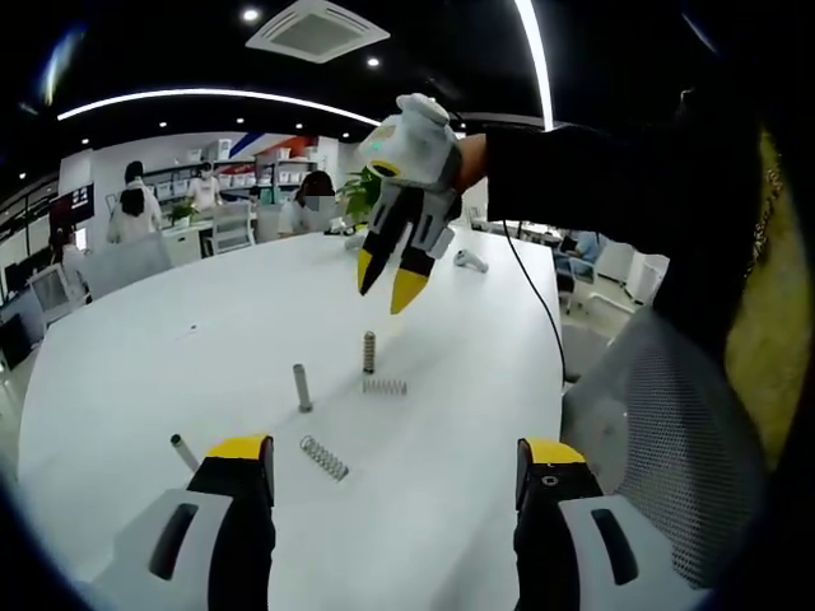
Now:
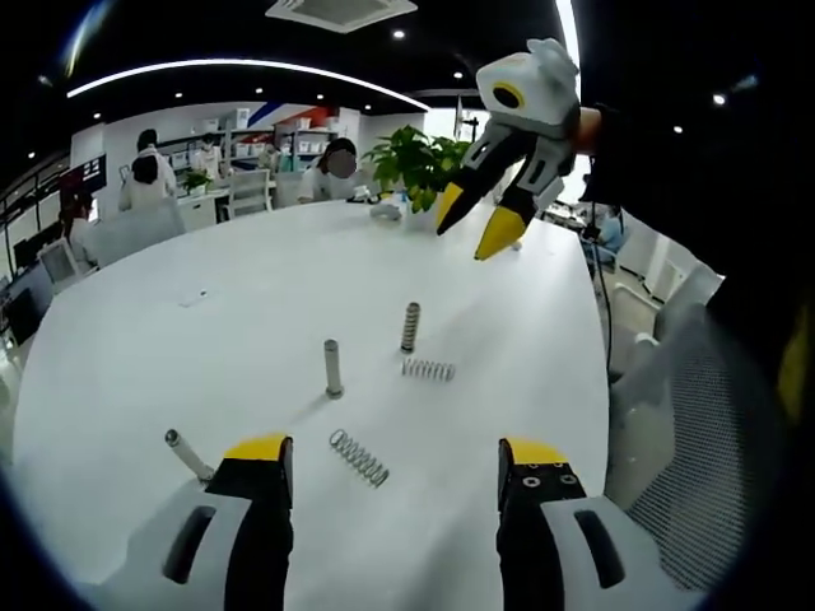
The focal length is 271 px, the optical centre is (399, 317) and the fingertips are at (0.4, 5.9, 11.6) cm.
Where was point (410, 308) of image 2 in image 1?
[367, 336]
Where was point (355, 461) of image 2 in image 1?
[321, 461]
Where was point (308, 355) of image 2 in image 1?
[283, 378]
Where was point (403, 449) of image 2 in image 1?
[364, 452]
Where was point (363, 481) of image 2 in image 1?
[328, 477]
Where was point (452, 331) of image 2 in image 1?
[409, 353]
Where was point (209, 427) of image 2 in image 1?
[202, 434]
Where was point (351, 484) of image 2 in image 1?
[319, 480]
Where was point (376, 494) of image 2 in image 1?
[339, 487]
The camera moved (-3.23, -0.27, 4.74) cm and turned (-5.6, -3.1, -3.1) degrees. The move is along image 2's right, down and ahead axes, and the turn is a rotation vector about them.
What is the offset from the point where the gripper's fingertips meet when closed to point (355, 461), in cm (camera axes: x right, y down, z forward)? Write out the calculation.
Match in image 1: (321, 461)
Lens distortion: too large to triangulate
Estimated depth ~ 18.1 cm
Right of the camera ~ -3.3 cm
Down from the camera ~ 10.8 cm
From the fingertips = (right, down, depth) - fingertips = (-3.3, 10.8, 18.1) - (0.4, 5.9, 11.6) = (-3.7, 4.9, 6.5) cm
If I closed now, would that point be between the fingertips? no
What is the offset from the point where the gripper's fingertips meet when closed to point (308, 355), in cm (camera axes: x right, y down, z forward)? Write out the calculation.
Match in image 1: (283, 378)
Lens distortion: too large to triangulate
Estimated depth ~ 27.8 cm
Right of the camera ~ -9.8 cm
Down from the camera ~ 4.1 cm
From the fingertips = (right, down, depth) - fingertips = (-9.8, 4.1, 27.8) - (0.4, 5.9, 11.6) = (-10.2, -1.8, 16.2) cm
If I closed now, would that point be between the fingertips? no
